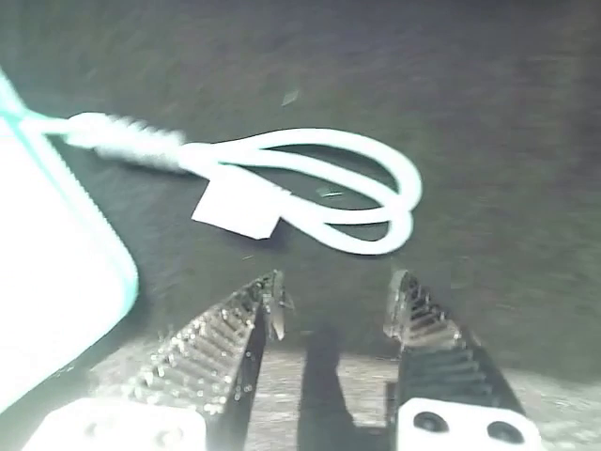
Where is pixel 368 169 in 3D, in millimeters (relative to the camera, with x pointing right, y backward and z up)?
(30, -175, 20)

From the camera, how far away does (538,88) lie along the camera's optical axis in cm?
17.0

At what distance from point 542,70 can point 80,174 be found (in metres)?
0.192

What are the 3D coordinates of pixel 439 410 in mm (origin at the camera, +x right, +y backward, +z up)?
(28, -83, -37)

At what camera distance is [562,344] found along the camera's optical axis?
0.176m

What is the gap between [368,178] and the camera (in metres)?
0.175

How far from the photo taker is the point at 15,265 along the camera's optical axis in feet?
0.606

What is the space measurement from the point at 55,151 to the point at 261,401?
0.137 metres

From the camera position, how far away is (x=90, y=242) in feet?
0.597

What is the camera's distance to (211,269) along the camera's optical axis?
0.589ft

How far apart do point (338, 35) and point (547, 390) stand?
170 mm

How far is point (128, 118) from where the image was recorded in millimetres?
177

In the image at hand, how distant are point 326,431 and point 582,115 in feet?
0.546

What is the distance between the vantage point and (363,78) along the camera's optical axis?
0.172 meters

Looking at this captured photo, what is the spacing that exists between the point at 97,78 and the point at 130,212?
5.7 cm

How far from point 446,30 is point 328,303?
119 mm

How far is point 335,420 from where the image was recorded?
0.182 metres

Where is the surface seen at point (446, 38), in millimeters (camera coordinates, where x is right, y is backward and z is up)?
(60, -170, 72)
